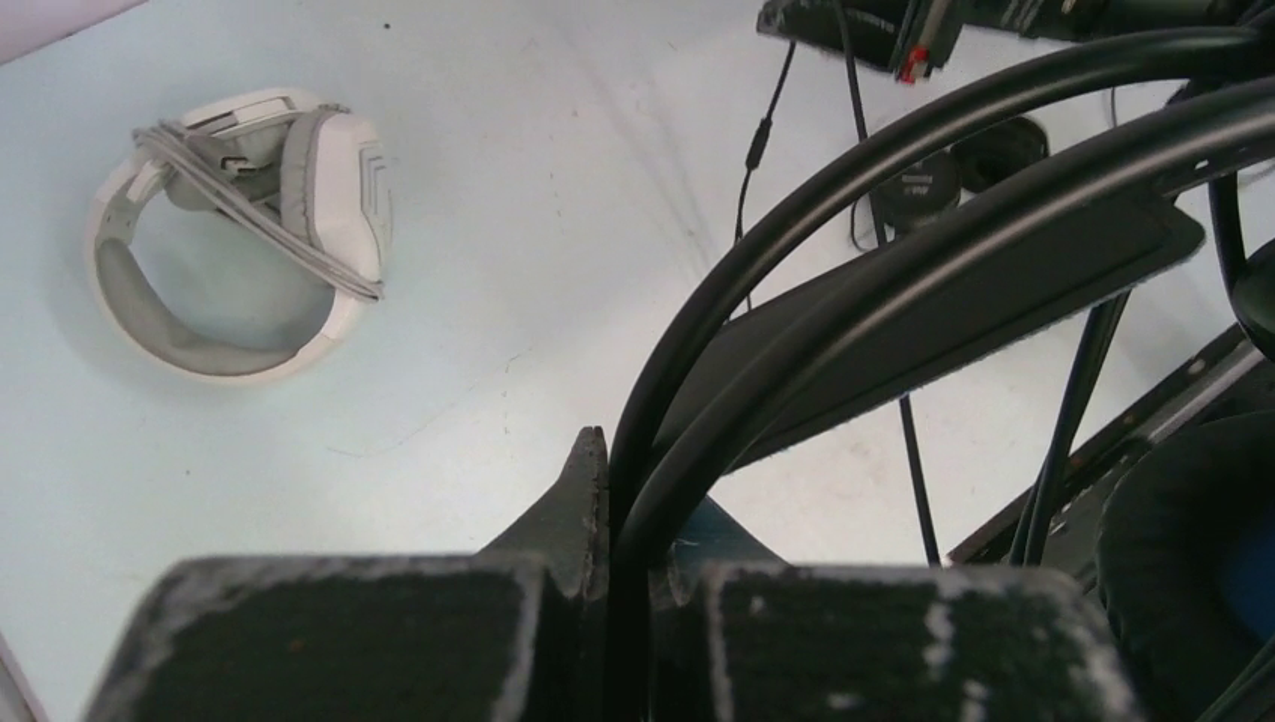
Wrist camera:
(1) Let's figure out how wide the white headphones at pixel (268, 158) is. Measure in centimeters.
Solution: around 18.7 cm
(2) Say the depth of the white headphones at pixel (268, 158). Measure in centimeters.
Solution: around 40.0 cm
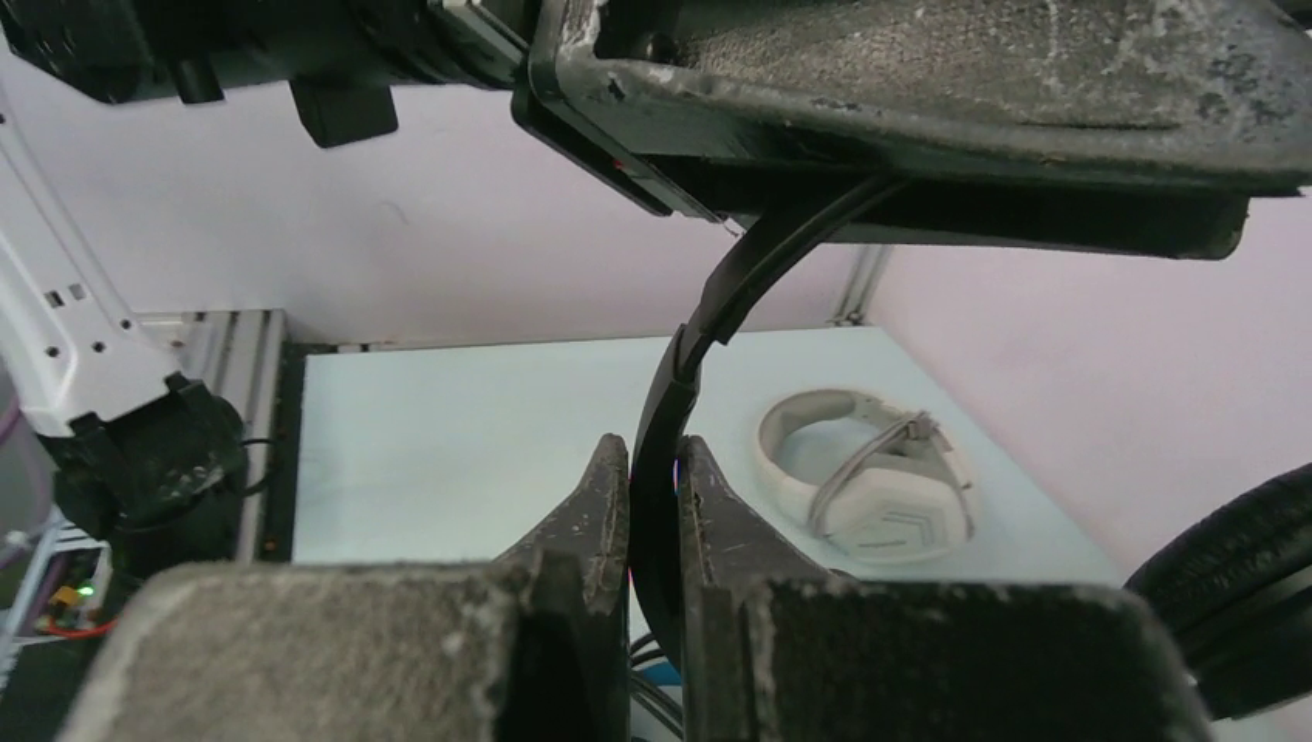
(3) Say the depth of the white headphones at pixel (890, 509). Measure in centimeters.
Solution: around 52.0 cm
